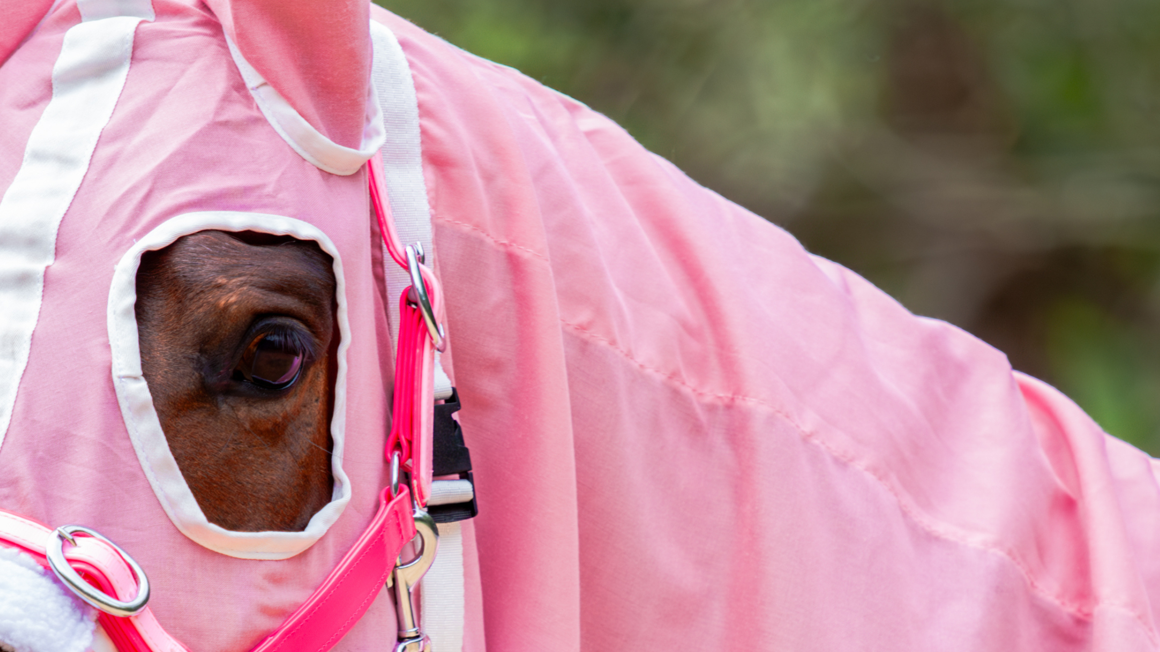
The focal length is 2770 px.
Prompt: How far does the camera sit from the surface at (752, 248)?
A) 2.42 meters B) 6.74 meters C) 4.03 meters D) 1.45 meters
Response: D)

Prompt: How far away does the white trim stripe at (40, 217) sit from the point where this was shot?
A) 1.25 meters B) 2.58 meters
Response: A)

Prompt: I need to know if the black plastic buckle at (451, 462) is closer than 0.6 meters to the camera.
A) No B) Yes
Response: A)

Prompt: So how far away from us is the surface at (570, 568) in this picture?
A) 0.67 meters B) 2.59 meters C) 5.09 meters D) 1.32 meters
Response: D)

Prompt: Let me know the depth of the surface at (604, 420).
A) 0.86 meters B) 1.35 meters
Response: B)

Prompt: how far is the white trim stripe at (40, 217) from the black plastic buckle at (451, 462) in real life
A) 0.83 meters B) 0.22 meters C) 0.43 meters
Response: B)

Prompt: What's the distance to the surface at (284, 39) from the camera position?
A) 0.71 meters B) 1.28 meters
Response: B)

